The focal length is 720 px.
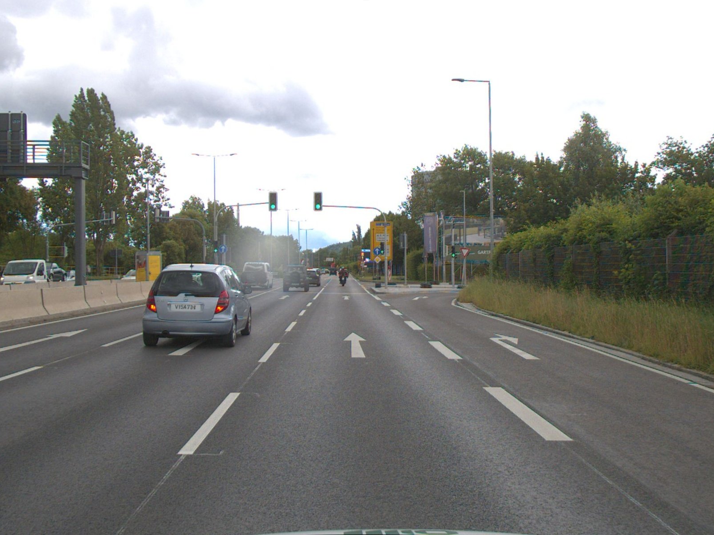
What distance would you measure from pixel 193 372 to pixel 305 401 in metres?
2.89

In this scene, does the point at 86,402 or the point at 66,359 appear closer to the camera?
the point at 86,402

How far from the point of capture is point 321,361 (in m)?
12.0

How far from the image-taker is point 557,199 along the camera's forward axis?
73.9m

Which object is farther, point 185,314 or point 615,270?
point 615,270

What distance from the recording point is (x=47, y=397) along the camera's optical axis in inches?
338

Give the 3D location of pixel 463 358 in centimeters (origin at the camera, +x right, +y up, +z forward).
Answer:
(187, -153, 1264)

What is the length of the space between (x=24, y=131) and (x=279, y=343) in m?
24.3

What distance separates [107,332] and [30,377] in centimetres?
742

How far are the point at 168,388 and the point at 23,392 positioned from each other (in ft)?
5.55

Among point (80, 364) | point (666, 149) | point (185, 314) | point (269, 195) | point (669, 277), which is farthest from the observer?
point (666, 149)

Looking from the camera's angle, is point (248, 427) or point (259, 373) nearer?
point (248, 427)

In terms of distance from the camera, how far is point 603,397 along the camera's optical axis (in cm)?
887

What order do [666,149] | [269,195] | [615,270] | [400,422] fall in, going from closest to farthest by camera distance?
[400,422], [615,270], [269,195], [666,149]

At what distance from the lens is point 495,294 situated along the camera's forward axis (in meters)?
29.7

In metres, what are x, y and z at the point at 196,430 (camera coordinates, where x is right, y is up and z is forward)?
(-1.52, -1.47, 6.86)

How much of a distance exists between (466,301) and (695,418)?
82.4 ft

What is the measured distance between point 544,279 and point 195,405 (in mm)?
23078

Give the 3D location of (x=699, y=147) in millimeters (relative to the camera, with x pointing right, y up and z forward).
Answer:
(36694, 12236, 76897)

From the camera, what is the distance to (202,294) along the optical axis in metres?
13.2

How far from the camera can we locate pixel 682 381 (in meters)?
10.3

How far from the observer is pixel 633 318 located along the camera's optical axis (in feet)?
51.7

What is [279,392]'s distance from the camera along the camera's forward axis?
9.09 m
